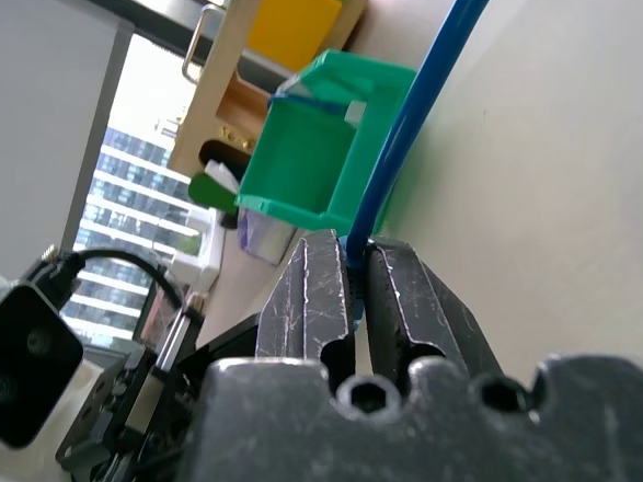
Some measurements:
Depth-wise, point column 27, row 324 or point column 551, row 41: which comes first? Return JSON.
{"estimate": "point column 27, row 324"}
Depth-wise, point column 285, row 157 or point column 528, row 89: which comes first? Return JSON.
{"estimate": "point column 528, row 89"}
Depth-wise, point column 598, row 90 or point column 451, row 227: which comes first? Return JSON.
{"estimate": "point column 598, row 90"}
Along the viewing direction, how far away is point column 300, row 21, in mm? Return JSON.
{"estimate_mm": 451}
need distance point column 285, row 157 to point column 451, row 227
[mm] Return JSON.
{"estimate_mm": 214}
